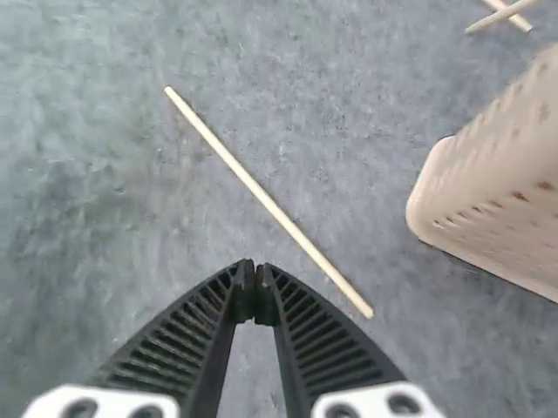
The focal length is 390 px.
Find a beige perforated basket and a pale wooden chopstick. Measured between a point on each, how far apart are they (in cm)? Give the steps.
Beige perforated basket: pixel (497, 200), depth ≈ 14.9 cm
Pale wooden chopstick: pixel (266, 200), depth ≈ 25.0 cm
Gap in the image plane ≈ 9.2 cm
Depth gap = 25.0 - 14.9 = 10.1 cm
Straight-line distance = √(gap in the image plane² + depth gap²) = √(9.2² + 10.1²) = 13.7 cm
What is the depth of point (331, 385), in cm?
8.3
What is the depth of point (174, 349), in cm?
9.1
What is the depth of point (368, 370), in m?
0.087
